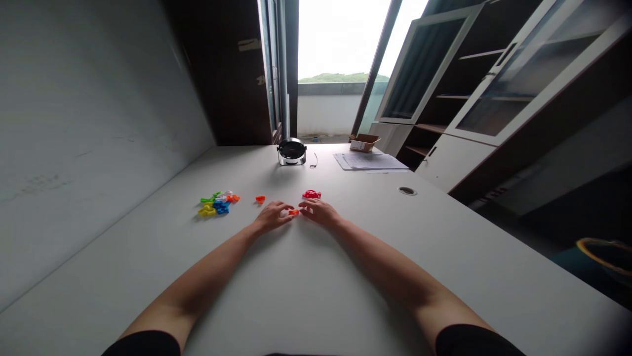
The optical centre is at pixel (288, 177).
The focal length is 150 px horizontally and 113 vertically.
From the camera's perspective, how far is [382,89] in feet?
5.669

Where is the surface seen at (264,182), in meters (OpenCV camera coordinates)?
(-0.112, 0.033, 0.721)

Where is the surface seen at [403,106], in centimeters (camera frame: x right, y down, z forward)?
(130.9, -106.7, 174.9)

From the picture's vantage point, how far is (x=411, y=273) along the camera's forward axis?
285mm

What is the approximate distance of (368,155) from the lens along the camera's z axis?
941 millimetres

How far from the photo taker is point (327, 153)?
0.996 meters

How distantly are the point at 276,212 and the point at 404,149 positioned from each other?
7.131ft

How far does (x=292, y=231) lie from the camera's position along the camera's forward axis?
45.3cm

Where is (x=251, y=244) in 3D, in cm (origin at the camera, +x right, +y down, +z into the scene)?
(-9.5, 23.1, 39.6)

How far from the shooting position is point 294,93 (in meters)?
1.752

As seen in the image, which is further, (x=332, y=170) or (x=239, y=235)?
(x=332, y=170)

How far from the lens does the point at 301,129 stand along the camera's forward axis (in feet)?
10.221

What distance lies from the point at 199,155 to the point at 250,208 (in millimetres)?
684

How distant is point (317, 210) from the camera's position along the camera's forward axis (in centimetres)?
46.7

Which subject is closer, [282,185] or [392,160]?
[282,185]

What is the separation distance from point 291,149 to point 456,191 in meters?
1.793

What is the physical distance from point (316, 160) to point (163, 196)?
767 mm

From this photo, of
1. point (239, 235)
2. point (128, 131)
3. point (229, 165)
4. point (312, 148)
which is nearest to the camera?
point (239, 235)

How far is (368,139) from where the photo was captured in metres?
1.000

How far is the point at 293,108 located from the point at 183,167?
1.610 metres

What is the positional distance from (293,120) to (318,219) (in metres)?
1.827

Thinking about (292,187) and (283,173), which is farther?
(283,173)

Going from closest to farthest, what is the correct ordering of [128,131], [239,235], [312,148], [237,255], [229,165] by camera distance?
[237,255] → [239,235] → [128,131] → [229,165] → [312,148]
